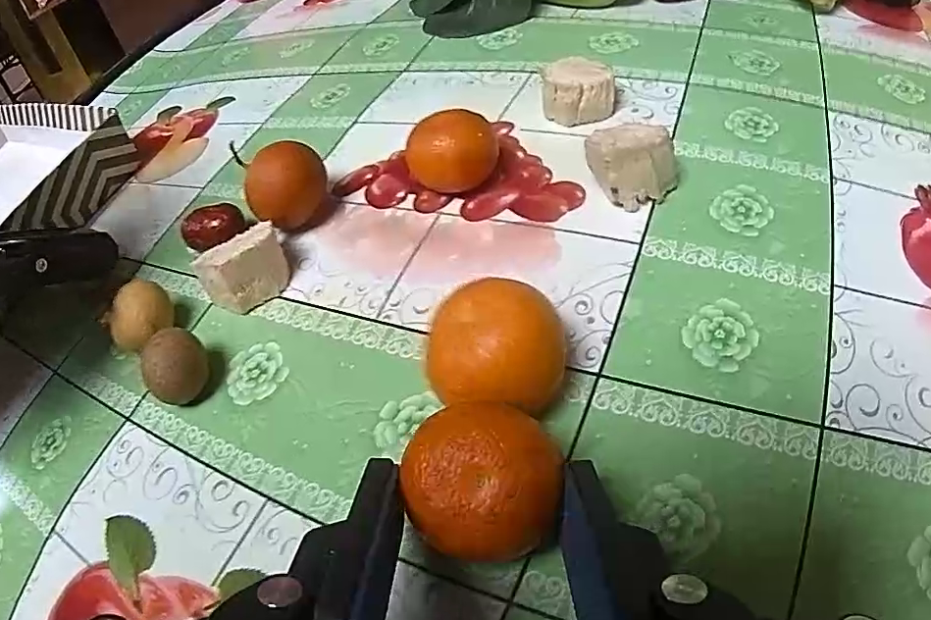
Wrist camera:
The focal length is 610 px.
In reality, the orange at 479,468 is 3.1 cm wide.
A gripper closing on the tangerine at 451,149 needs an opening of about 3.1 cm.
